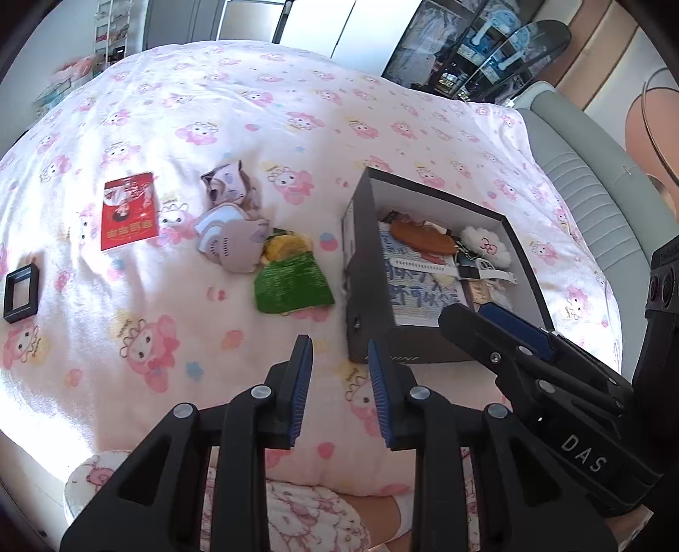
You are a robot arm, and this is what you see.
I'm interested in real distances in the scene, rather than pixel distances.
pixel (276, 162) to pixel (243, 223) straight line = 16.1 centimeters
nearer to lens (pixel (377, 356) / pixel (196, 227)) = pixel (377, 356)
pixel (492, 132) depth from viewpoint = 88.4 centimeters
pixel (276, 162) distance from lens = 40.7 centimeters
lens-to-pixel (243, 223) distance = 31.0 centimeters
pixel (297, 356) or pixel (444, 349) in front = pixel (297, 356)
